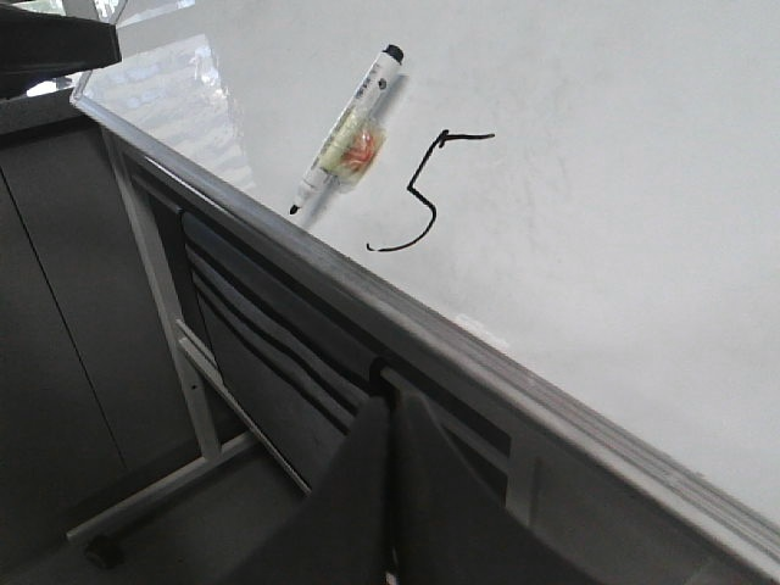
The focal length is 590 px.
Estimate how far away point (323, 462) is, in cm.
67.8
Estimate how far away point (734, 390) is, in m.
0.24
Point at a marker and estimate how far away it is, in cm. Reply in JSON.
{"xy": [374, 84], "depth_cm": 39.4}
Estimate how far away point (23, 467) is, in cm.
109.1
